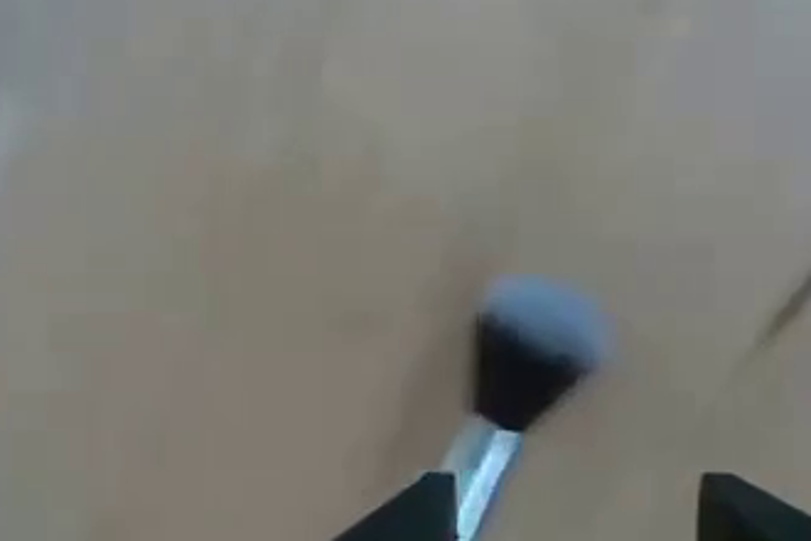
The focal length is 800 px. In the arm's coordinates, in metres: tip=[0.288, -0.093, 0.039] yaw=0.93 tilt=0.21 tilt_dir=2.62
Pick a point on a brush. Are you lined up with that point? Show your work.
Brush: at (517, 387)
Spot straight below the gripper: (547, 437)
Gap right in the picture ≈ -0.006 m
Gap up in the picture ≈ 0.009 m
Picture right, in the arm's axes = (cos(yaw), sin(yaw)) = (cos(0.93), sin(0.93)) = (0.598, 0.802)
Picture up, in the arm's axes = (-sin(yaw), cos(yaw)) = (-0.802, 0.598)
Move = gap right * picture right + gap up * picture up = -0.006 * (0.598, 0.802) + 0.009 * (-0.802, 0.598) = (-0.011, 0.001) m
New position = tip + move = (0.288, -0.093) + (-0.011, 0.001) = (0.277, -0.092) m
Length of the move = sqrt((-0.011)^2 + 0.001^2) = 0.011 m
Lined up (within 0.02 m)? 0.011 < 0.02, so yes
